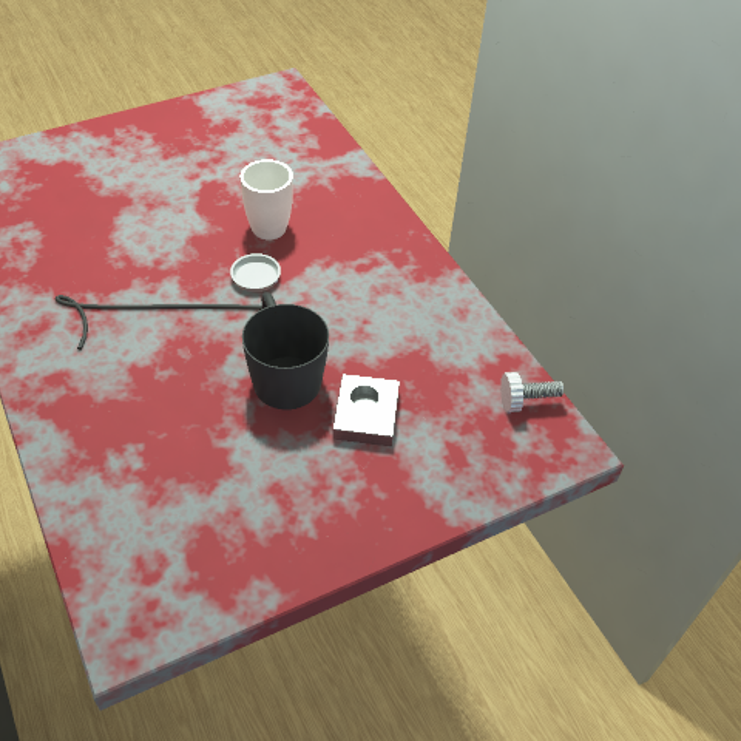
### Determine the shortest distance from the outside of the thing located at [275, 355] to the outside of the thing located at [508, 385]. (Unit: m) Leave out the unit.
0.171

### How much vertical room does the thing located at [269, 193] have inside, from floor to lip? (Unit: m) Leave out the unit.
0.069

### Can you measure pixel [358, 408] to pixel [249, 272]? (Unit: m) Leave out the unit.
0.230

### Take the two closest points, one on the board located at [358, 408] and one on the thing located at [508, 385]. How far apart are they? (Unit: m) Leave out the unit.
0.099

